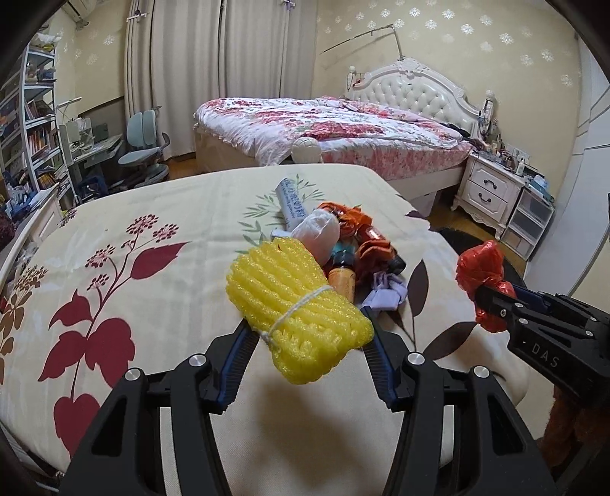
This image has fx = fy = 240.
[request] Could you estimate how far the spot at (359, 397) is from the camera? Use feet. Leave out the unit.
[reply] 0.5
[request] Checking: how far is the spot at (254, 61) from my camera right now? Use feet. Leave out the unit.
[reply] 7.0
[request] depth of the spot at (275, 78) relative to the spot at (400, 112), how much more
Use feet. Leave out the unit.
[reply] 2.8
[request] whats closer to the camera the spot at (189, 127) or the spot at (331, 351)
[reply] spot at (331, 351)
[request] camera to the spot at (159, 132) distance pls
Use feet. Leave out the unit.
[reply] 6.1
